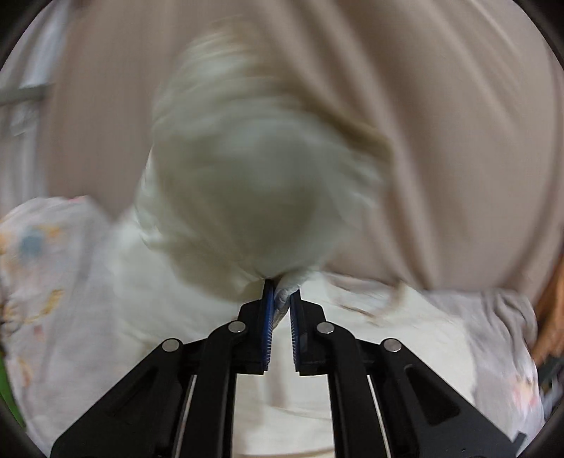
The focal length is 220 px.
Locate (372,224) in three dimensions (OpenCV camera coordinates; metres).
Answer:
(0.147, -0.008, 0.332)

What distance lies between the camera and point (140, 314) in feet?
0.886

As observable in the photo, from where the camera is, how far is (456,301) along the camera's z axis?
382mm

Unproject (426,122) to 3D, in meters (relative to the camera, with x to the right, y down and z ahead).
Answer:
(0.206, -0.152, 0.229)

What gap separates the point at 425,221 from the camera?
0.309 m

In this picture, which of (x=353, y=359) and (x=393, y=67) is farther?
(x=393, y=67)

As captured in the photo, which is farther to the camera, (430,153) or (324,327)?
(430,153)

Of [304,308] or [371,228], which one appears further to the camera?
[371,228]

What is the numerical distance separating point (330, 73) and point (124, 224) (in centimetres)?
49.1

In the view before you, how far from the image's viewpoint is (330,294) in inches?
15.07

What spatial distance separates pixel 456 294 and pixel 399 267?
0.229 metres

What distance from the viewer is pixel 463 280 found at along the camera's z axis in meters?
0.398

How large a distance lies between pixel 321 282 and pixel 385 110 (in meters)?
0.315

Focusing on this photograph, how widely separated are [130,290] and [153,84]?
1.166 feet

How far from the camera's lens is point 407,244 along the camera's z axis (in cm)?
34.7

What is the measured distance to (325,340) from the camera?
7.0 centimetres

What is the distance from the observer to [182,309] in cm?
29.3
